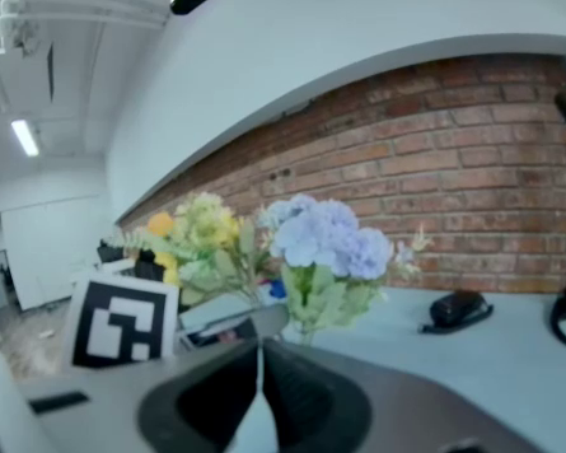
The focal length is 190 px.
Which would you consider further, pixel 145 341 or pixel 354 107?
pixel 354 107

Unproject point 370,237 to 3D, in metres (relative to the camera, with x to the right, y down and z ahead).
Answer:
(0.076, 0.008, 0.160)

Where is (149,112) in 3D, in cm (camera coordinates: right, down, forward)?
(-105.5, -96.5, 123.2)

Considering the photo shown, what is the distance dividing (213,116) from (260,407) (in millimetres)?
1009

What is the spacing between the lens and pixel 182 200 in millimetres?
1328

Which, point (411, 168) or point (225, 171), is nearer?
point (411, 168)

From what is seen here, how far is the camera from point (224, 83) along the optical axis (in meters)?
0.710

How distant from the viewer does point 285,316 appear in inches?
7.85

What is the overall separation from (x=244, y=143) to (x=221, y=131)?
0.140 metres

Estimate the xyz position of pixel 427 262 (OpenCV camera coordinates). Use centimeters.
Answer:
(44.6, 10.1, 51.4)

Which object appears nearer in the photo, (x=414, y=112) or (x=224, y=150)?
(x=414, y=112)

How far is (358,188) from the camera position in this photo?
61.9 cm

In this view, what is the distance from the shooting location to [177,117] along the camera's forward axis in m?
0.976

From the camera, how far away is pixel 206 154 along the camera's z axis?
97.9 cm

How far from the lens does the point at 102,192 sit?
117.77 inches

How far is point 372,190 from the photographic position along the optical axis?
0.594 metres

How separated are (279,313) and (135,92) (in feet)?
8.115

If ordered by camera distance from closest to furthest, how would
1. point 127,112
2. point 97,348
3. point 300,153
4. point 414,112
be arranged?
point 97,348
point 414,112
point 300,153
point 127,112

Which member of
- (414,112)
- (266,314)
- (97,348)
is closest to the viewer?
(97,348)

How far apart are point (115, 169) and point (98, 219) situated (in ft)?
4.944

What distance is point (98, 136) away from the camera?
254.5 centimetres

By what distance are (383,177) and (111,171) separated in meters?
4.028

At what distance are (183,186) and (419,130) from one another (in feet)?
4.521
